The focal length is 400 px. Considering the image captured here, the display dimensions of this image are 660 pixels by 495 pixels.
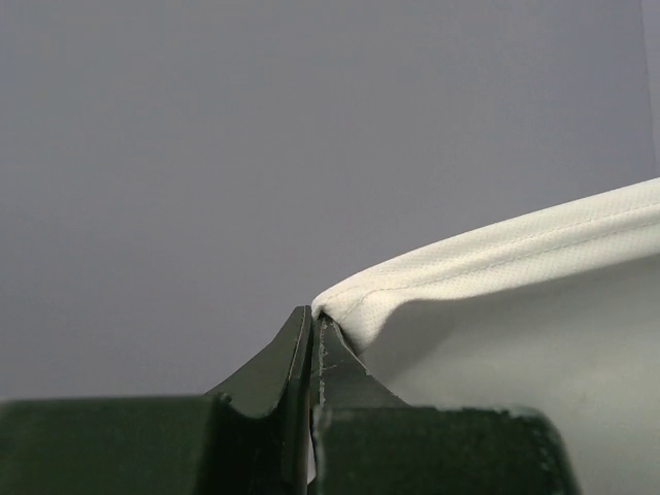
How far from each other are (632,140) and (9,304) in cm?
109.8

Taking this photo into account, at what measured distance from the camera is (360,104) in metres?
0.566

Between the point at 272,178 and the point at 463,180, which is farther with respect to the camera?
the point at 463,180

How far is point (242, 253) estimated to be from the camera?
56.8cm

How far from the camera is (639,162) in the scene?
2.658ft

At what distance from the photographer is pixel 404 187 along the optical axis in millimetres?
627

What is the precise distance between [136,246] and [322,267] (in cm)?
26.4

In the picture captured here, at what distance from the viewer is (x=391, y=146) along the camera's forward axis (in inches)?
23.57

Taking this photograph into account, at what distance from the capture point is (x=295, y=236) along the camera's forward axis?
58.8cm

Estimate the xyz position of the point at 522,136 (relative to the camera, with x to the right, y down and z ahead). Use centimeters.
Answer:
(31.6, -19.4, 68.0)

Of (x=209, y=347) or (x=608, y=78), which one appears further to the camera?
(x=608, y=78)

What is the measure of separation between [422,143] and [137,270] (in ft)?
1.487

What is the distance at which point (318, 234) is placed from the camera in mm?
599

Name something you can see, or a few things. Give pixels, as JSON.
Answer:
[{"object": "hem", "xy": [495, 259]}]

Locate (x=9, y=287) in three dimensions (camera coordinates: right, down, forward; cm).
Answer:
(-44.2, 4.9, 53.7)

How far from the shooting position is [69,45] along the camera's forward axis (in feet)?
1.552

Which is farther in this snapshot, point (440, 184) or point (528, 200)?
point (528, 200)

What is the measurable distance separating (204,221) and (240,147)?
0.362 feet
